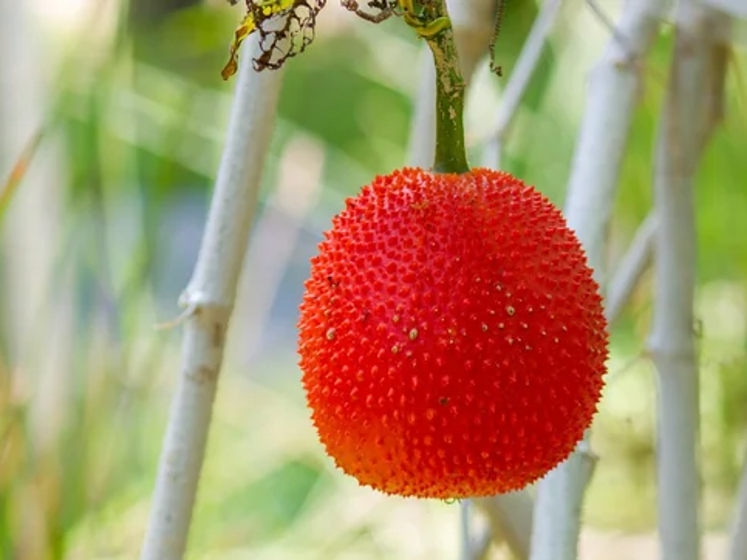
The green stem at (449, 99) and the red spiky fruit at (450, 336): distance? Reply in plain English.
=> The distance separating the green stem at (449, 99) and the red spiky fruit at (450, 336) is roughly 9 centimetres.
What is the distance between the camera and the green stem at (449, 99)? Reply in plain English.
=> The distance from the camera to the green stem at (449, 99) is 66 centimetres.
Let me know the depth of the red spiky fruit at (450, 336). Reply in plain English.
=> The picture puts the red spiky fruit at (450, 336) at a depth of 69 centimetres.
In this picture, how far from the camera is the spot at pixel (402, 288)? Reply in plain English.
=> The distance between the lens and the spot at pixel (402, 288) is 71 centimetres.
